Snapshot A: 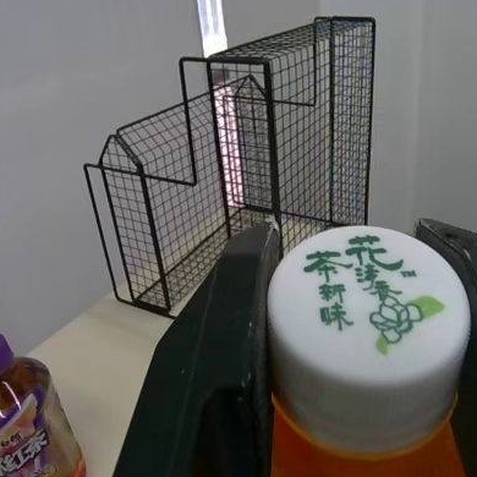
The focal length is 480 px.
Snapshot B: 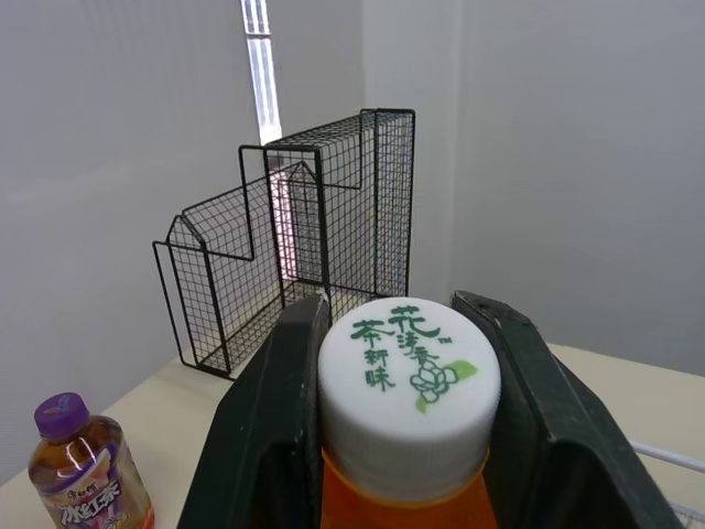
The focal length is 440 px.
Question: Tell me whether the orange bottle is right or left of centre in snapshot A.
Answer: left

